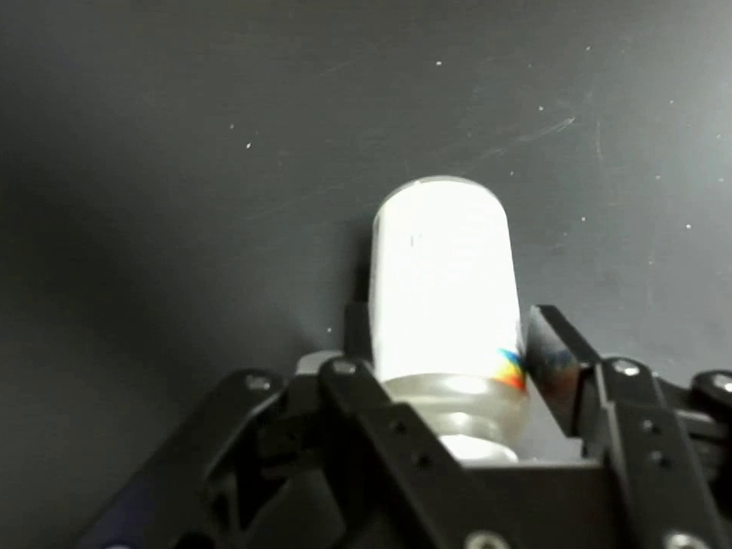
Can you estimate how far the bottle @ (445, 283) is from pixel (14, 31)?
about 23.3 cm
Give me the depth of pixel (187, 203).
about 22.5 cm
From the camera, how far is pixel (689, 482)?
about 8.4 cm
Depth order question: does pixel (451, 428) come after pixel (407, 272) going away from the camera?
no
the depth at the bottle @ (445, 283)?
about 16.3 cm
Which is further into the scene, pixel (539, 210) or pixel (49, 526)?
pixel (539, 210)
